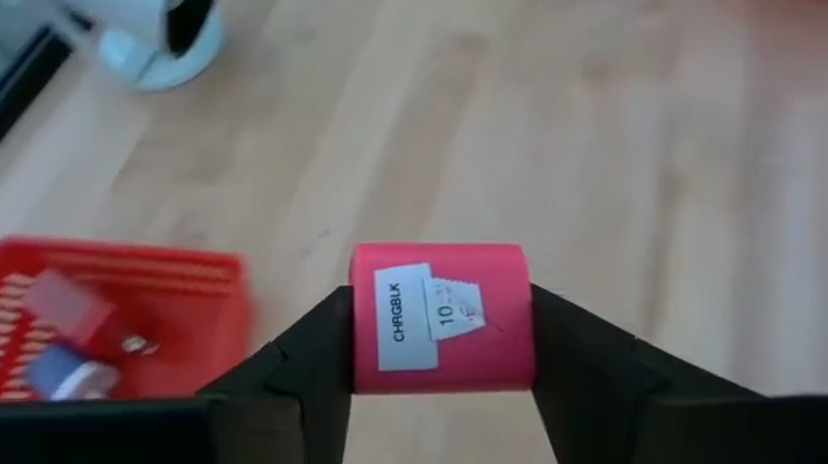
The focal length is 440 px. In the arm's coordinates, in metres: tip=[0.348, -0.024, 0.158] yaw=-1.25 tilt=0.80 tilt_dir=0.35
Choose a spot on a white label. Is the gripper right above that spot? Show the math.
White label: pixel (437, 315)
Spot straight below the gripper: (435, 300)
Error right in the image ≈ -0.001 m
Error up in the image ≈ -0.008 m
Image right, in the arm's axes = (cos(yaw), sin(yaw)) = (cos(-1.25), sin(-1.25)) = (0.315, -0.949)
Image up, in the arm's axes = (-sin(yaw), cos(yaw)) = (0.949, 0.315)
Move = error right × image right + error up × image up = -0.001 × (0.315, -0.949) + (-0.008) × (0.949, 0.315) = (-0.008, -0.002) m
Target = tip + move = (0.348, -0.024) + (-0.008, -0.002) = (0.340, -0.026) m
Length of the move = √((-0.008)² + (-0.002)²) = 0.008 m
Lined up (within 0.02 m)? 0.008 < 0.02, so yes
